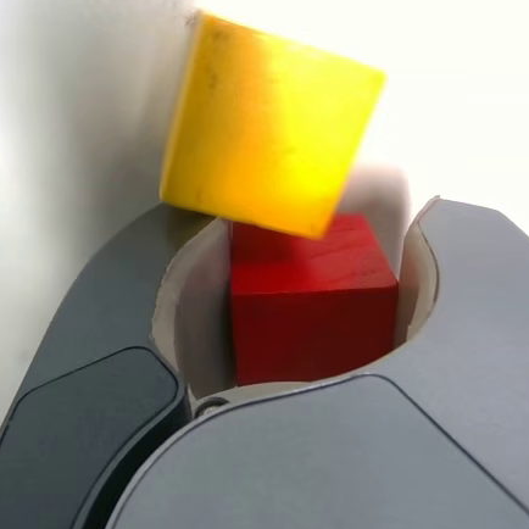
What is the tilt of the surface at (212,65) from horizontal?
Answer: roughly 6 degrees
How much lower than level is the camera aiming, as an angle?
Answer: roughly 58 degrees
